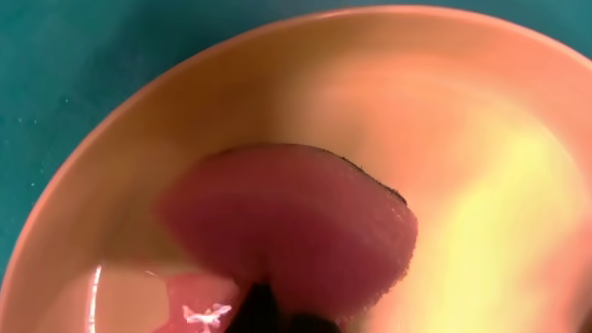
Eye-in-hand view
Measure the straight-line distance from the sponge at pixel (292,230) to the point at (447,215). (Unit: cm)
4.9 centimeters
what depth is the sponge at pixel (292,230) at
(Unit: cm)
9.1 centimeters
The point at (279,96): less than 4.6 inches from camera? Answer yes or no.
Yes
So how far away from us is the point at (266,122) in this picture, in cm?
9.3 centimeters
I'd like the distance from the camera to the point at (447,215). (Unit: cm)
10.6 centimeters
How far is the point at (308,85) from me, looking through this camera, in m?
0.091 meters
